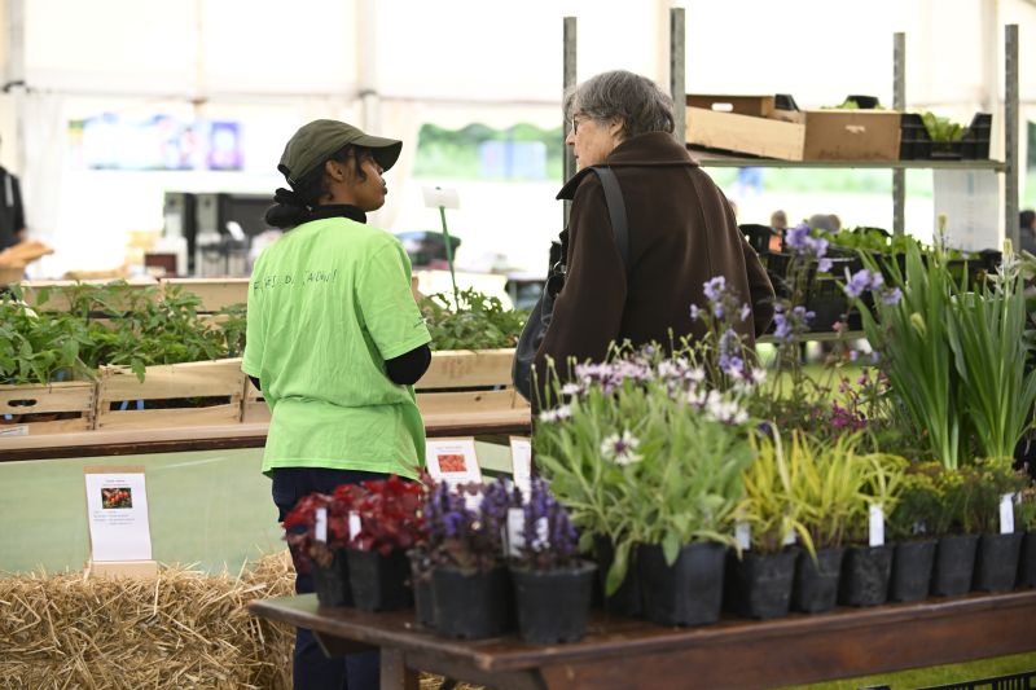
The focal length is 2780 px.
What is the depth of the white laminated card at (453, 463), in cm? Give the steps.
Edge pixels: (426, 460), (478, 461)
Physical size ≈ 14.0 cm
Size in the image = √((478 - 426)² + (461 - 460)²) = 52 px
Distance = focal length × physical size / size in the image = 2780 × 14.0 / 52 = 748.5 cm
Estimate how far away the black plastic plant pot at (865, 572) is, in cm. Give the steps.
Edge pixels: (864, 545), (864, 607)
Physical size ≈ 8.5 cm
Size in the image = 607 - 545 = 62 px
Distance = focal length × physical size / size in the image = 2780 × 8.5 / 62 = 381.1 cm
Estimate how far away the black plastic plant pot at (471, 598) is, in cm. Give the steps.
Edge pixels: (433, 603), (511, 603)
Physical size ≈ 9.7 cm
Size in the image = 511 - 433 = 78 px
Distance = focal length × physical size / size in the image = 2780 × 9.7 / 78 = 345.7 cm
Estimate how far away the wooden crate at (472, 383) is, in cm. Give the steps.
Edge pixels: (418, 404), (528, 405)
Physical size ≈ 31.9 cm
Size in the image = √((528 - 418)² + (405 - 404)²) = 110 px
Distance = focal length × physical size / size in the image = 2780 × 31.9 / 110 = 806.2 cm
